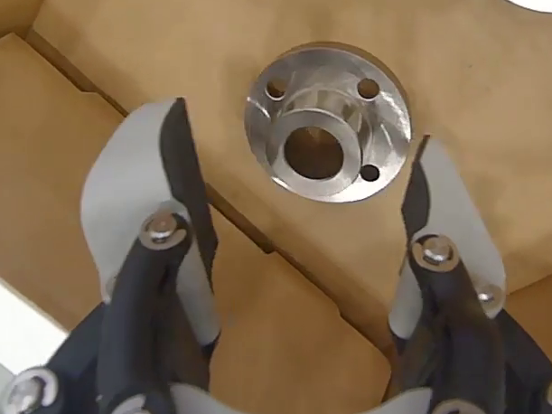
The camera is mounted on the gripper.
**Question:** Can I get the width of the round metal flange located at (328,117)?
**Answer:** Something like 53 millimeters.

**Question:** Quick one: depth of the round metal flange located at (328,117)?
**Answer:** Roughly 124 millimeters.

